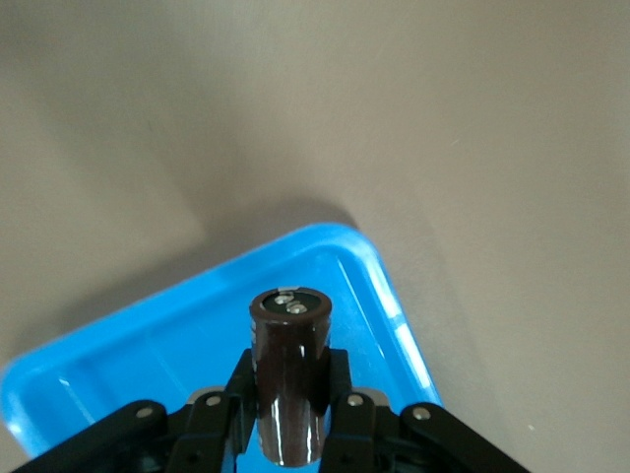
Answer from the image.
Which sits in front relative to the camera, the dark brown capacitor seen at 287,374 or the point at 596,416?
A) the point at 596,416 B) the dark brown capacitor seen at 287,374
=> B
